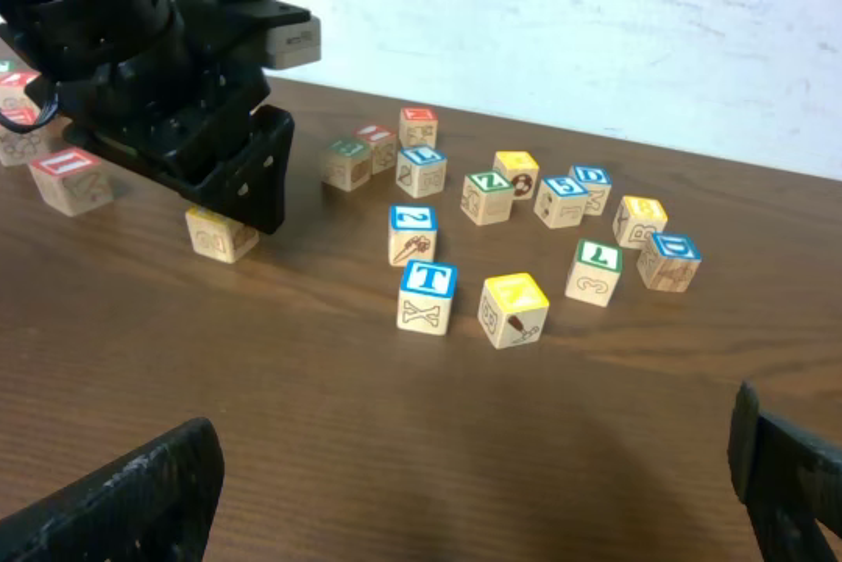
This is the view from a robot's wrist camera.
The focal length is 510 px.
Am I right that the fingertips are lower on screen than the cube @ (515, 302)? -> Yes.
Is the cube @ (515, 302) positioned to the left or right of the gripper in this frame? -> Right.
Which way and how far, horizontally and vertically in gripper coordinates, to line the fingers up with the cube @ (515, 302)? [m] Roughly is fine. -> Right 0.02 metres, down 0.06 metres.
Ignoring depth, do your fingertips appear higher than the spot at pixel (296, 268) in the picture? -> No.
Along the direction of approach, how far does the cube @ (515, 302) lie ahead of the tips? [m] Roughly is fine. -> 0.18 metres.
